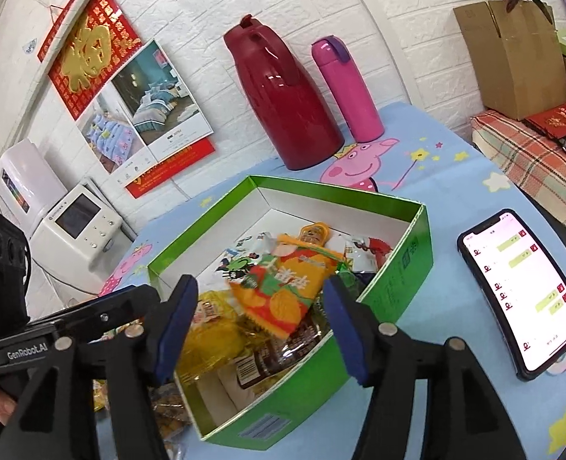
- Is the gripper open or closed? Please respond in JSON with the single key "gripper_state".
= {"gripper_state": "open"}
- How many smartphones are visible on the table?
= There is one smartphone on the table.
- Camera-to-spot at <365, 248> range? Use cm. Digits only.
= 20.1
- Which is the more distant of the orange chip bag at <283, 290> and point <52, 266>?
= point <52, 266>
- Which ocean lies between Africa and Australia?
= The Indian Ocean lies between Africa and Australia.
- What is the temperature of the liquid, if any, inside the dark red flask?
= The temperature of anything inside the flask cannot be determined from the photo.
